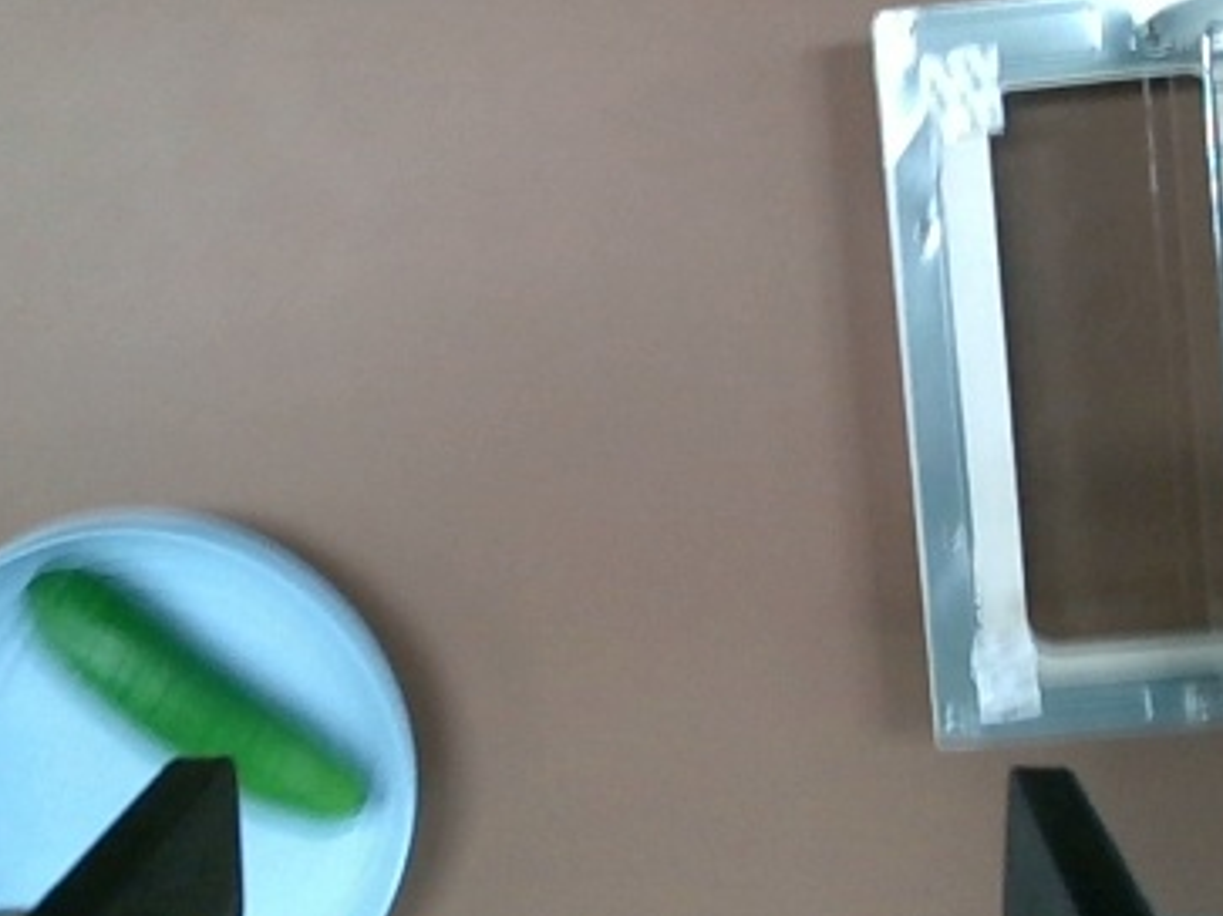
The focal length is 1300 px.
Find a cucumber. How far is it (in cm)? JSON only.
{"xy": [133, 658], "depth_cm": 51.3}
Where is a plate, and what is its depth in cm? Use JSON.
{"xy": [8, 766], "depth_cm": 54.9}
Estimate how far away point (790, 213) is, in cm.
54.4
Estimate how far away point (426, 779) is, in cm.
55.7
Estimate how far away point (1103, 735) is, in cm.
55.5
